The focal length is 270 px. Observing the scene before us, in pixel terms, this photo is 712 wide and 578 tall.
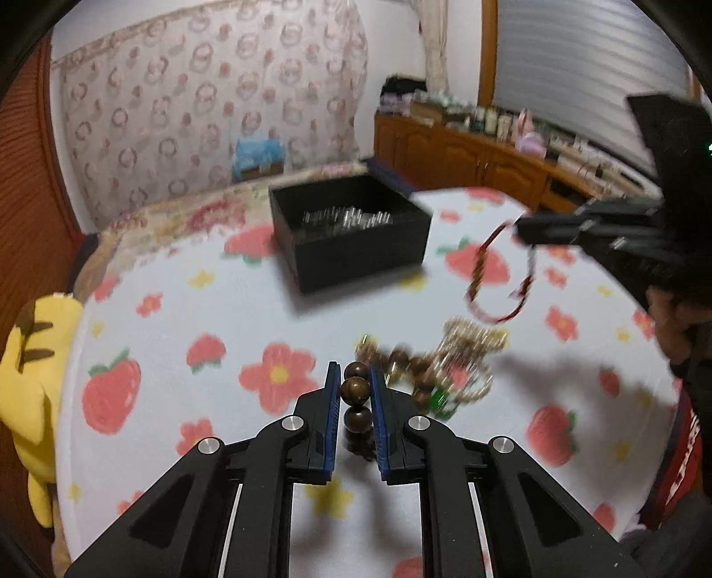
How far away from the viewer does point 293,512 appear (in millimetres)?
116

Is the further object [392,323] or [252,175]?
[252,175]

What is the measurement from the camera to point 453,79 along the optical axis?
1.48 metres

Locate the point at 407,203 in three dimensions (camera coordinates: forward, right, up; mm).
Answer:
(262, 53, 100)

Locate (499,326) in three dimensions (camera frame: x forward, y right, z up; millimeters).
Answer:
(213, 124, -21)

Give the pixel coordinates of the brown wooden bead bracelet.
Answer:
(355, 390)

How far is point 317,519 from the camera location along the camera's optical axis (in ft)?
0.38

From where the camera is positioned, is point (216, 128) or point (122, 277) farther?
point (216, 128)

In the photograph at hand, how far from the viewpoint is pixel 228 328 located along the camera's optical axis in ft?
0.69

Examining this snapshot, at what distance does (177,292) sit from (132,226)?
1.07m

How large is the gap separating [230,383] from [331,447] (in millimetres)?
130

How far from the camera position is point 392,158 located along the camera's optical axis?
198.9 cm

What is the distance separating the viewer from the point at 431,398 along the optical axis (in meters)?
0.16

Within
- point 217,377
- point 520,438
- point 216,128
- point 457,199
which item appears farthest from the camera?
point 216,128

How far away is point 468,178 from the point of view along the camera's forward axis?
1.39m

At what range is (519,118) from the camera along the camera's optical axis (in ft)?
3.56

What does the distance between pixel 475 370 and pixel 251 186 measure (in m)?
1.28

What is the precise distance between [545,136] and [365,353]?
1.74 meters
